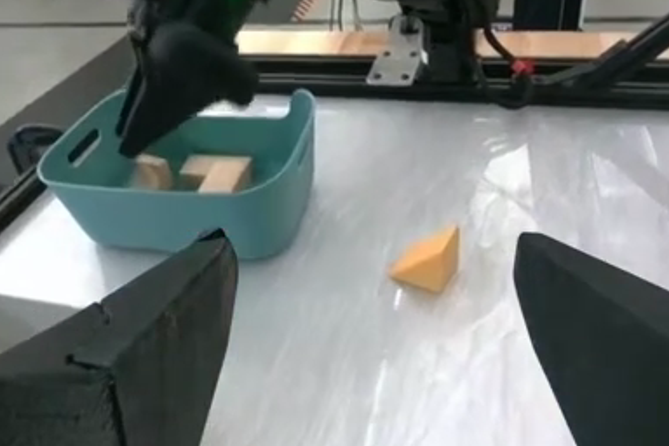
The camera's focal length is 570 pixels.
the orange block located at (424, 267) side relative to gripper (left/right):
right
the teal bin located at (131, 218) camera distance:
17.3 in
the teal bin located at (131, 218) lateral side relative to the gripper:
left
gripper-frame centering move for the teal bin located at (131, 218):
left by 6.5 in, down by 5.5 in
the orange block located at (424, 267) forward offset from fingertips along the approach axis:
10.0 in
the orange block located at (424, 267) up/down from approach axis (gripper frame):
down by 6.1 in
